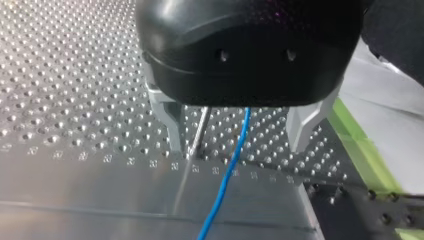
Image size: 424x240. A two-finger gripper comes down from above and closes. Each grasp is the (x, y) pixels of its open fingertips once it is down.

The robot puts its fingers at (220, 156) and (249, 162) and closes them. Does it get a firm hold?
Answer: Yes

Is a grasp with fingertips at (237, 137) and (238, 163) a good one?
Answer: No

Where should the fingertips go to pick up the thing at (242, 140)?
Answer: [[222, 155], [246, 165]]

